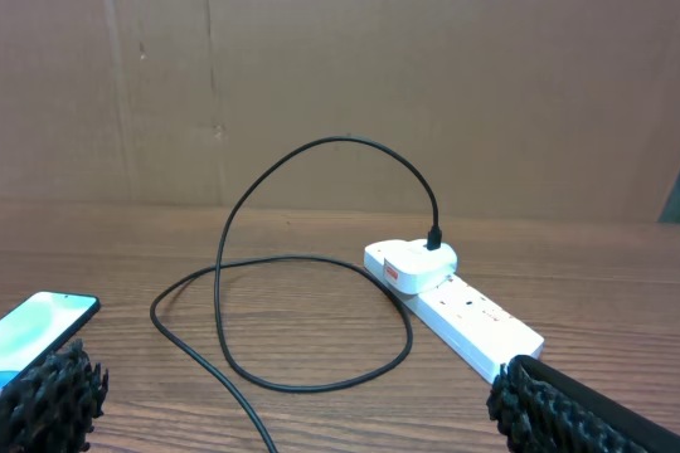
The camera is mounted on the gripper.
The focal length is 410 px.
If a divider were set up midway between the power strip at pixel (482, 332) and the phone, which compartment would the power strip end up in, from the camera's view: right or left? right
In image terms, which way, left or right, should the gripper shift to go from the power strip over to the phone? left
